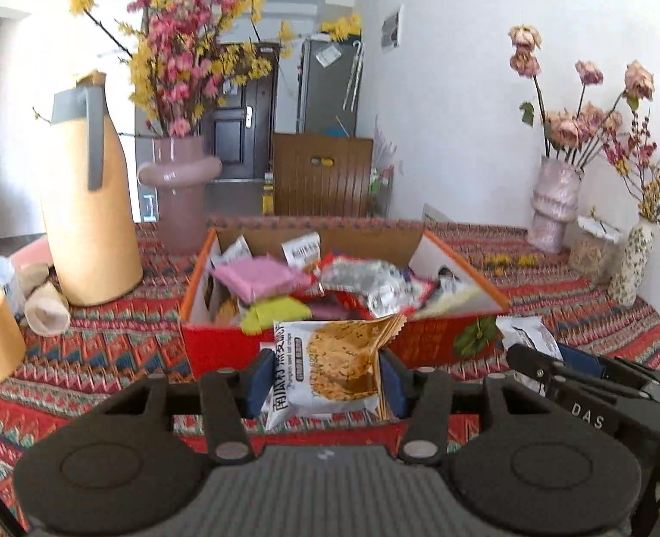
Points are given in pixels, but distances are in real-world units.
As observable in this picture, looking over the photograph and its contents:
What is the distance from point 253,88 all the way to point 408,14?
3.076 metres

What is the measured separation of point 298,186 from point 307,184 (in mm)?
38

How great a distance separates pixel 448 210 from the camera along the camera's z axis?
1.452 m

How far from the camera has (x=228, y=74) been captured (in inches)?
16.94

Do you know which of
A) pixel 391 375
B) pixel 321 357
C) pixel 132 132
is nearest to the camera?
pixel 391 375

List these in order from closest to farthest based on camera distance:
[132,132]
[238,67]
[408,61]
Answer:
[238,67] < [408,61] < [132,132]

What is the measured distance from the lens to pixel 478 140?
1.176 metres

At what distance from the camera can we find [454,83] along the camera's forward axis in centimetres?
128.4

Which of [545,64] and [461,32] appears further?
[461,32]

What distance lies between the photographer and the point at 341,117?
2876mm

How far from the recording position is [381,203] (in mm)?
2233

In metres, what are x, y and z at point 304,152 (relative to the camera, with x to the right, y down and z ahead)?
(-0.098, -0.450, 1.196)

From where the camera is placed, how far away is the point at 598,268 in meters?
0.523

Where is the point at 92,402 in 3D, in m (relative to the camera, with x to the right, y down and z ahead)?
(-0.219, 0.122, 0.218)

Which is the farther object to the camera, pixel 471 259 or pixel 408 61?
pixel 408 61

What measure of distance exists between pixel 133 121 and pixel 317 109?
1685 mm

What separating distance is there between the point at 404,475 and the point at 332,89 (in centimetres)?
319.7

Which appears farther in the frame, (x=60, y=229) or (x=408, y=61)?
(x=408, y=61)

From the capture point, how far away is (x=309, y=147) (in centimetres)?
119.5

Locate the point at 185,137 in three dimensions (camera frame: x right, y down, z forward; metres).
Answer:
(-0.229, -0.209, 0.445)

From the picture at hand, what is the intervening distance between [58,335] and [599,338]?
0.761 metres

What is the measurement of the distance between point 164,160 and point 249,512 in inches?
20.76

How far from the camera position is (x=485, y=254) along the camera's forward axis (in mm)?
624
